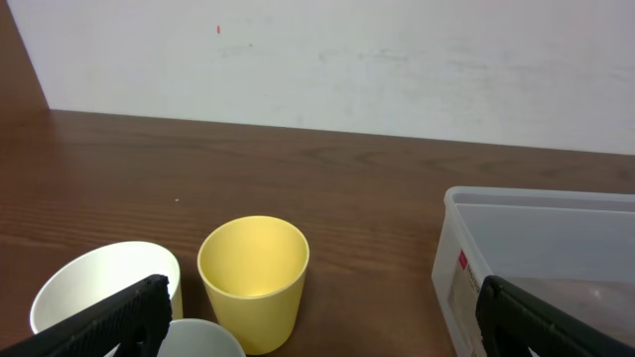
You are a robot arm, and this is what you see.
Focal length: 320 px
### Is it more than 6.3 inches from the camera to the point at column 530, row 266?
yep

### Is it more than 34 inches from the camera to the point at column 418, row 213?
nope

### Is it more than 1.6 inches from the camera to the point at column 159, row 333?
yep

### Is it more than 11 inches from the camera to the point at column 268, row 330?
nope

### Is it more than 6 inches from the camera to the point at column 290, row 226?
yep

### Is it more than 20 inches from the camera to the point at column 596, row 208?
nope

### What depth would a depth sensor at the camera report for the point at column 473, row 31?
19.9 inches

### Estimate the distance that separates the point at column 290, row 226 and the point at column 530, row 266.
10.0 inches

